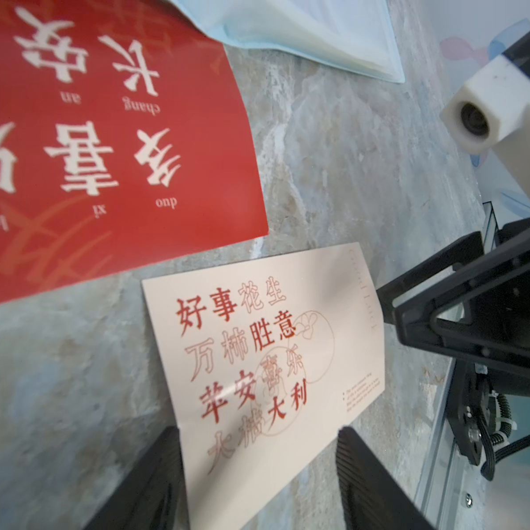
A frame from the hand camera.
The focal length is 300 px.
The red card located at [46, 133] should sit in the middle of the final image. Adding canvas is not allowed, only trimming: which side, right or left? right
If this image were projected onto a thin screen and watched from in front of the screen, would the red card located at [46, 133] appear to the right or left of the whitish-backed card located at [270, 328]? left
